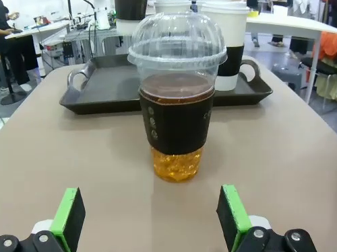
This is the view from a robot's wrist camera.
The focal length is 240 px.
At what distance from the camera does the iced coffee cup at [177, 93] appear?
20.7 cm
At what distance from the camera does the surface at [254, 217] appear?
10.6 cm
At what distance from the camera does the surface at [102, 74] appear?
58.2 cm
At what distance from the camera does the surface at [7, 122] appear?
40.7 cm
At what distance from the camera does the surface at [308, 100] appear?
215.2 cm
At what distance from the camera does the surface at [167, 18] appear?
19.1 cm
